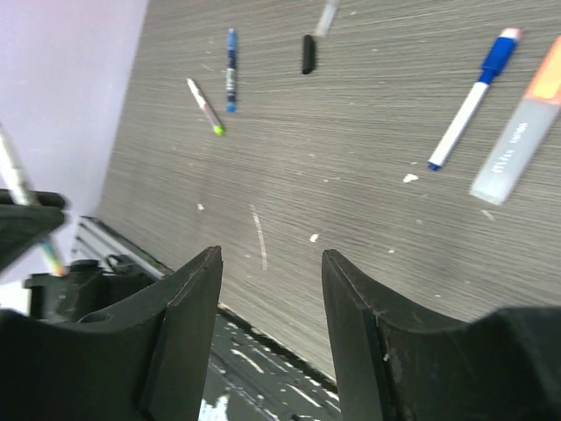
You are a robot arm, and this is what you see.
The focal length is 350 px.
Prompt: If the blue-ended pen at pixel (505, 44) were moved across to the opposite side of the gripper, which way would it go in the image, left or right?
Response: Left

Prompt: After mirroring the image left-to-right, would the blue-ended pen at pixel (505, 44) sit to the left or right of the blue pen at pixel (232, 39)?
Response: Left

Prompt: Judging sizes from this photo as if everything were the same distance away, would you overestimate or underestimate the size of the blue pen at pixel (232, 39) relative to the orange-ended pen at pixel (535, 116)?
Response: Underestimate

Prompt: Would a coin placed midway between the blue pen at pixel (232, 39) and the orange-ended pen at pixel (535, 116) be on the left of the orange-ended pen at pixel (535, 116) in the photo?
Response: Yes

